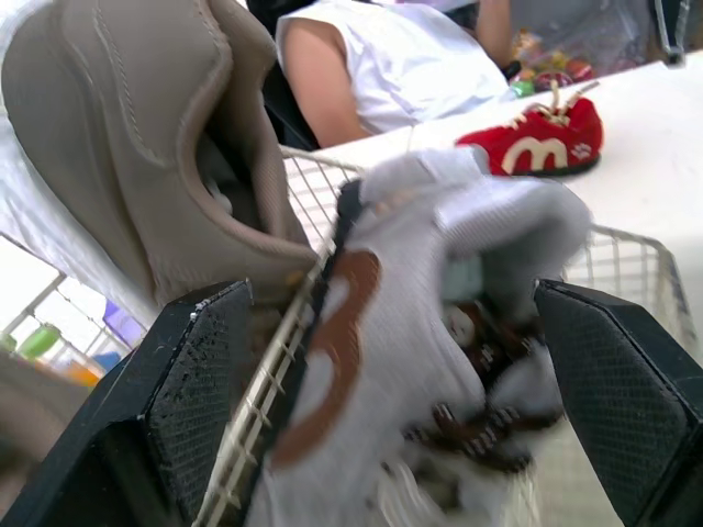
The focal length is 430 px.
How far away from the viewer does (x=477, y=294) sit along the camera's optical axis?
0.450 feet

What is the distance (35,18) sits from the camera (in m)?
0.112

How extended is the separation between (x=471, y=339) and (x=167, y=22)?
0.385 ft

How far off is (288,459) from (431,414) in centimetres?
4.3

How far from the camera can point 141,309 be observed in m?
0.151

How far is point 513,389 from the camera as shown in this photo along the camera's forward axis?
4.33 inches

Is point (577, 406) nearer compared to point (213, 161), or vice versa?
point (577, 406)

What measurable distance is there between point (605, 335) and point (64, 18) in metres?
0.145

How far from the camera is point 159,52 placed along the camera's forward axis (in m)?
0.105

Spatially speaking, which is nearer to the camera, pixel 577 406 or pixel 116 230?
pixel 577 406

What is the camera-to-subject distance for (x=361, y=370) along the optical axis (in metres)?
0.107

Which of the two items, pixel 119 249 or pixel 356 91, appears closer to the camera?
pixel 119 249

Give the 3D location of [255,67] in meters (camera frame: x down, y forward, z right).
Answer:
(-0.060, 0.131, -0.031)

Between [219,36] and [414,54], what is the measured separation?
0.917 meters

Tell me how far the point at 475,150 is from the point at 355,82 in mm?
801

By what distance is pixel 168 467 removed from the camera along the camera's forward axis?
6.2 cm

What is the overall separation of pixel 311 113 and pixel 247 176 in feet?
2.577

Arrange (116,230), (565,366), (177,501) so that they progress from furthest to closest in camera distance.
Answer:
(116,230), (565,366), (177,501)

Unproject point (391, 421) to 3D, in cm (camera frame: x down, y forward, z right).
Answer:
(3.8, 10.4, 0.9)

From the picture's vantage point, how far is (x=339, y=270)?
13.1 cm

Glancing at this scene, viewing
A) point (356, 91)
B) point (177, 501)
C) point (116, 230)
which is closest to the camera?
point (177, 501)

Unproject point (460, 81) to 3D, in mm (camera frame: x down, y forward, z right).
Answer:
(-387, 918, 224)

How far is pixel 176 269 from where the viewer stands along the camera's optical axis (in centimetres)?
12.8
